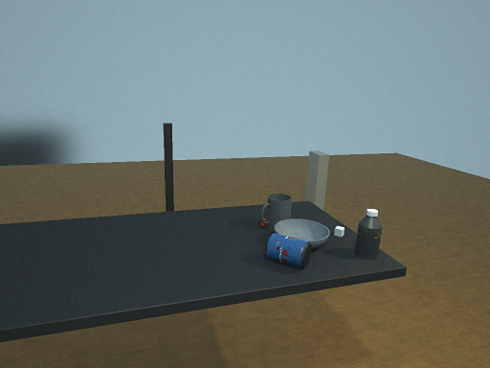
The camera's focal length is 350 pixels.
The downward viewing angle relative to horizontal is 16 degrees.
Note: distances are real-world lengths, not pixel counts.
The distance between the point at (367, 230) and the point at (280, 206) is 29 cm.
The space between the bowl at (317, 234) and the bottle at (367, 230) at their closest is 8 cm.
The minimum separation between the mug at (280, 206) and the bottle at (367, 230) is 23 cm.
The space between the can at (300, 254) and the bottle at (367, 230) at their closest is 15 cm.
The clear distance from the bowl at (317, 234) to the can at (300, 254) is 1 cm.
